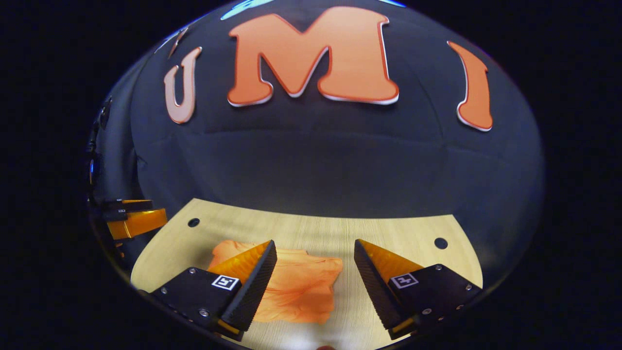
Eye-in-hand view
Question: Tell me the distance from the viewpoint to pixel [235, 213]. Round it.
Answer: ~49 cm.

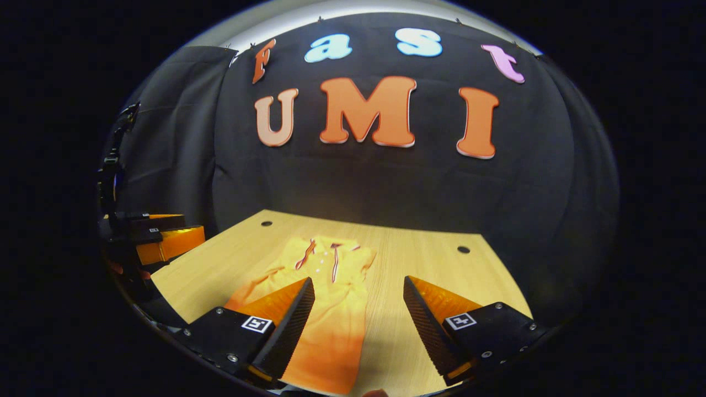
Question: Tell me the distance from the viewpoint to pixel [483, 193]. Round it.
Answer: ~55 cm.

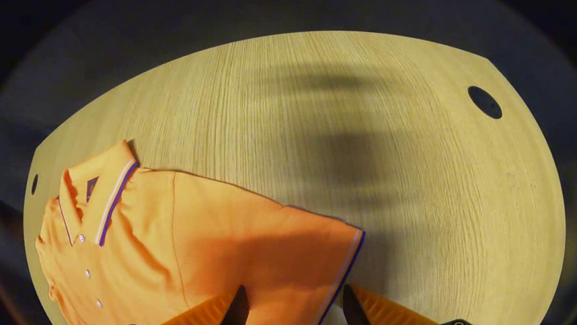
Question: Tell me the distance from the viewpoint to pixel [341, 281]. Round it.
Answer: ~12 cm.

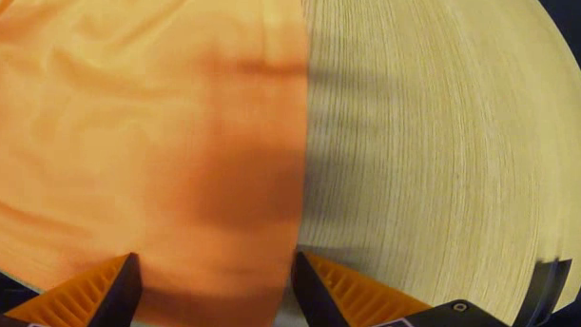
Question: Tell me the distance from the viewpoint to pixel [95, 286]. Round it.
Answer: ~10 cm.

